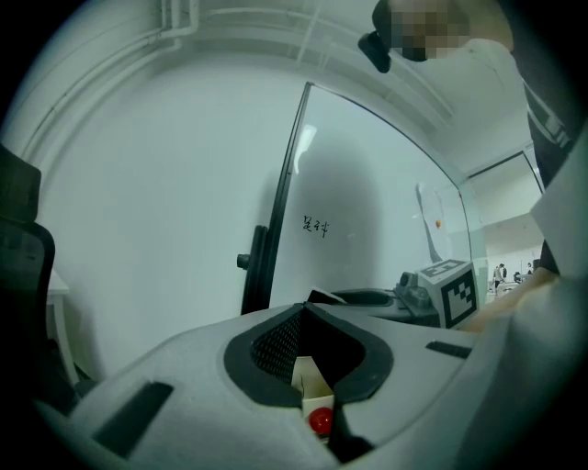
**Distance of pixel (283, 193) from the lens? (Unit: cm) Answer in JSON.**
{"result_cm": 23.6}

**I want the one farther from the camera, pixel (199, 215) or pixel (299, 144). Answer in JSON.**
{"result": "pixel (299, 144)"}

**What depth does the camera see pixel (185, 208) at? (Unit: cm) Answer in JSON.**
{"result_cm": 18.7}

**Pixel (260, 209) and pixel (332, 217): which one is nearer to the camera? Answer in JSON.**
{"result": "pixel (260, 209)"}

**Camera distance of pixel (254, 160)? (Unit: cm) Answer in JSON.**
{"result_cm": 23.5}

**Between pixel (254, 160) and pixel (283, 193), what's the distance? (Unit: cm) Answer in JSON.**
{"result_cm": 8.7}

